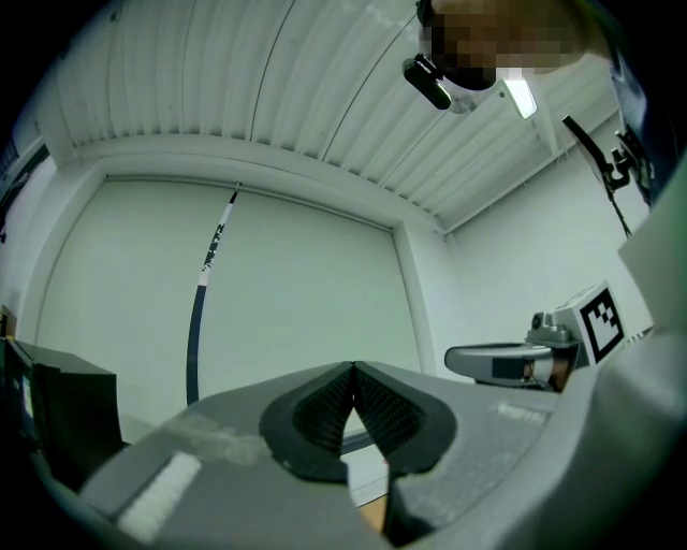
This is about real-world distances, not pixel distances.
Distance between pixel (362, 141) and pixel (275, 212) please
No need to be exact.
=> ~1007 millimetres
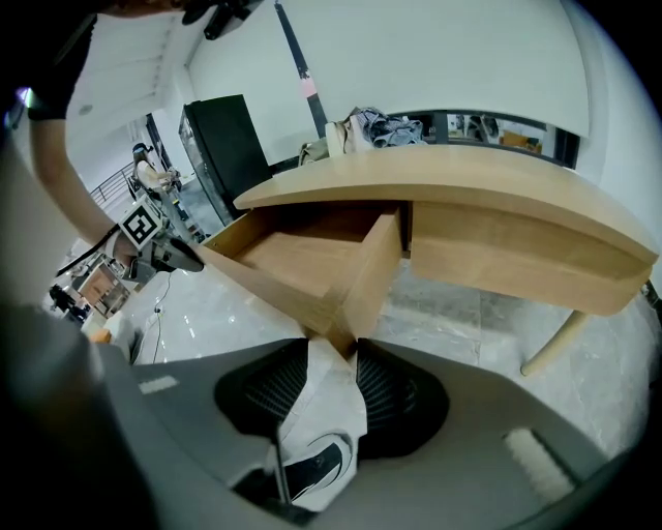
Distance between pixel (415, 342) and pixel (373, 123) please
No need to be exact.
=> ~937 millimetres
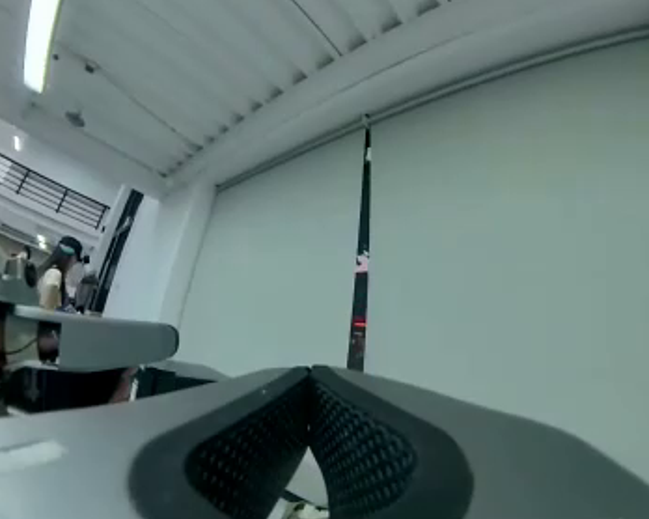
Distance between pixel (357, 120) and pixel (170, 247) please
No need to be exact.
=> ~2014 millimetres
